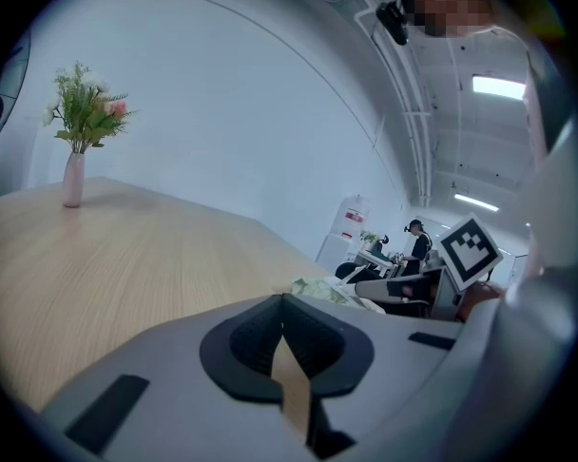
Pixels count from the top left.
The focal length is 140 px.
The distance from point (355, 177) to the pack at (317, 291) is one thousand six hundred nineteen millimetres.
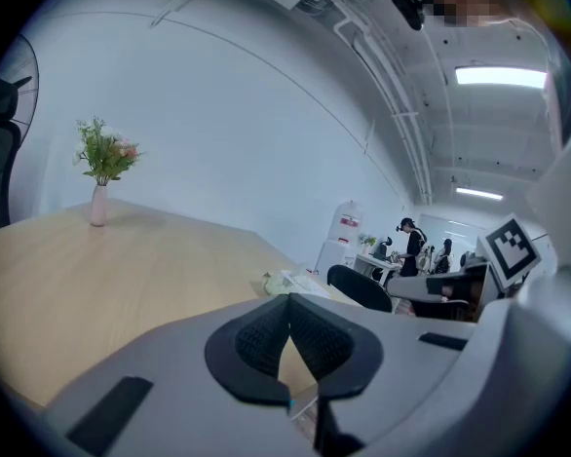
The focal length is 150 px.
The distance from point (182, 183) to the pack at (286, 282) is eight hundred seventy-five millimetres.
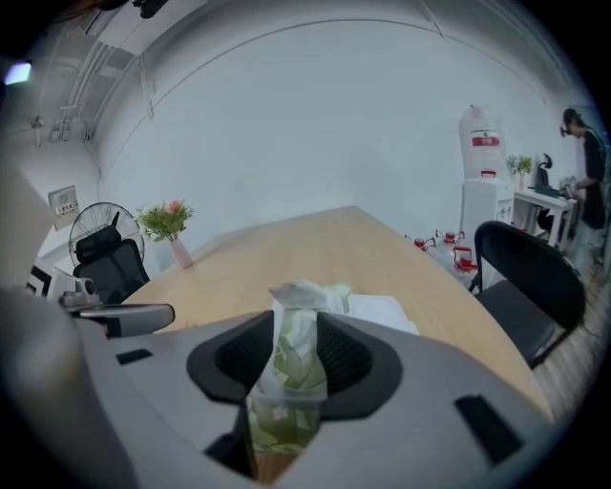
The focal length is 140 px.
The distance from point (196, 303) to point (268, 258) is two hundred twenty-six millimetres.
